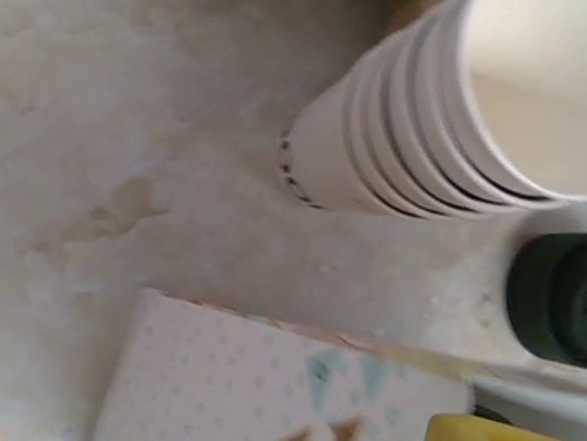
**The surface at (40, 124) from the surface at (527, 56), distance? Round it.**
24 cm

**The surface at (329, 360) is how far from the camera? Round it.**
16 cm

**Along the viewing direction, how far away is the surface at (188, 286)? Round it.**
37 cm

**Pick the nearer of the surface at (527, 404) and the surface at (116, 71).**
the surface at (527, 404)

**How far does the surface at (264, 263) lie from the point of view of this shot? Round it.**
39 cm

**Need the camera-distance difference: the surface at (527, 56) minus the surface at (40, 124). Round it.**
-6 cm

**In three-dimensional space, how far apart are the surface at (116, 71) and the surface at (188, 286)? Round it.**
13 cm

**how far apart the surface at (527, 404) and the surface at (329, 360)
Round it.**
5 cm

